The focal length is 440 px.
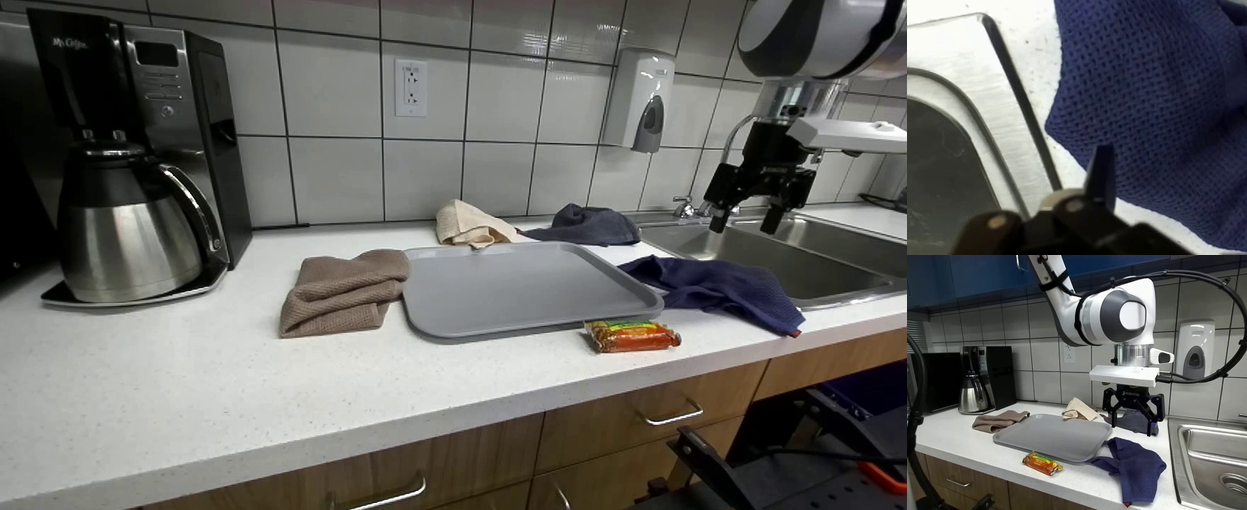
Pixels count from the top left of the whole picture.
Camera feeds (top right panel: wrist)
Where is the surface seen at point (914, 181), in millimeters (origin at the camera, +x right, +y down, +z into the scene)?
(-167, 56, 495)

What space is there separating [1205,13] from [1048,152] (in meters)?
0.14

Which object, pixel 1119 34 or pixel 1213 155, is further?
pixel 1213 155

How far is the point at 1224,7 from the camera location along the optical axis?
23.8 centimetres

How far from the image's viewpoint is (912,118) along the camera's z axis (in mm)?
458

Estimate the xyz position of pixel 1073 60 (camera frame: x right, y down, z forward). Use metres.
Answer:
(-0.001, -0.034, 0.221)

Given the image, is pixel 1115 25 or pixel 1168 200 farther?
pixel 1168 200

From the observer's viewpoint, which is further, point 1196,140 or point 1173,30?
point 1196,140

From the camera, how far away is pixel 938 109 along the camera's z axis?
1.030ft

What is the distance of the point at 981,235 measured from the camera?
0.11 m

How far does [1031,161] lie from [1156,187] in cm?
9.8

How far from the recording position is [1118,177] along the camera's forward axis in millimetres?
245

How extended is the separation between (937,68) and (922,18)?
3.1cm

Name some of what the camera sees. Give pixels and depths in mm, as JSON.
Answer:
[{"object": "stainless-steel sink", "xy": [1006, 122], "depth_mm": 302}]

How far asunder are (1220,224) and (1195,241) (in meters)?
0.05

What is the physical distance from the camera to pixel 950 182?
19.25 inches

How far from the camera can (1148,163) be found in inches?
9.69

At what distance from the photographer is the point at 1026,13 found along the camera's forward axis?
0.27 metres
